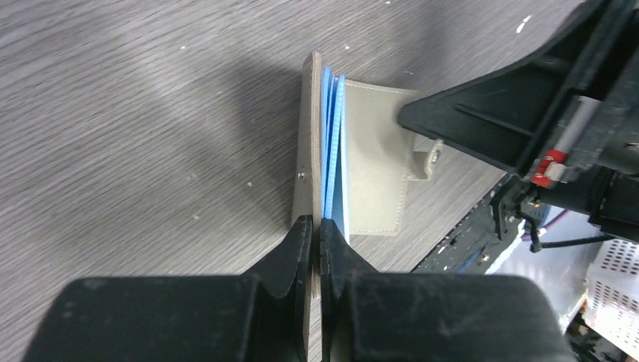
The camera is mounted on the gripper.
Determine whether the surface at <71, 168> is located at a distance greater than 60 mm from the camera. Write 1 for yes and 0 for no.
1
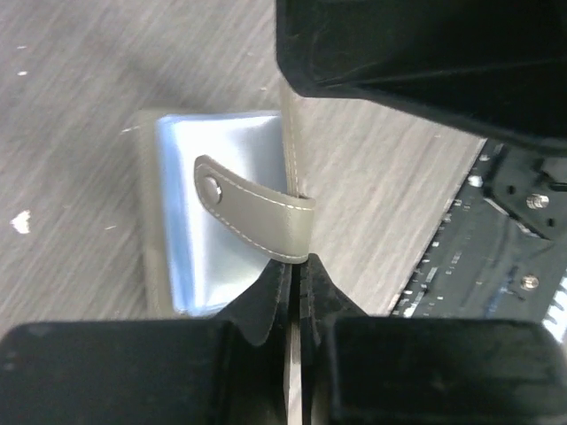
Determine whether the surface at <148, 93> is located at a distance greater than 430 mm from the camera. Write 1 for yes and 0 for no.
0
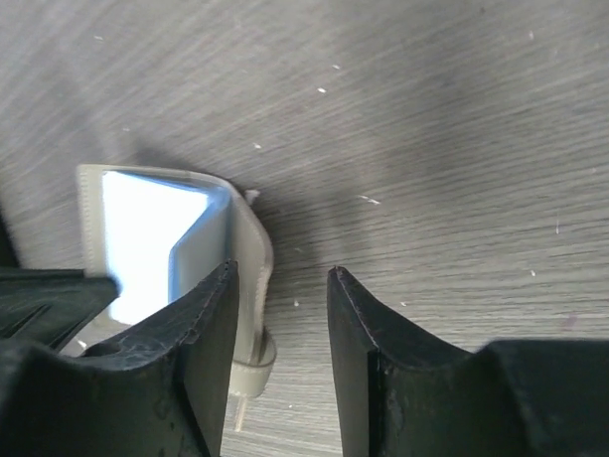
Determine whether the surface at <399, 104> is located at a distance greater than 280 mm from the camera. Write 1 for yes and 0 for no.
0
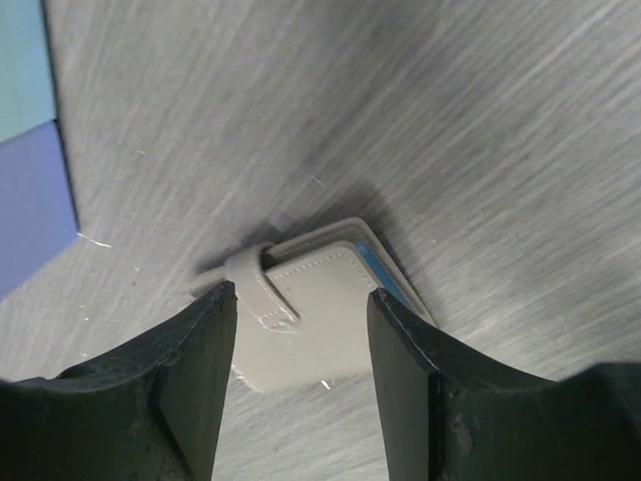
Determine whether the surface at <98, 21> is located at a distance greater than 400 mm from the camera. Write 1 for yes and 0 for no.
0
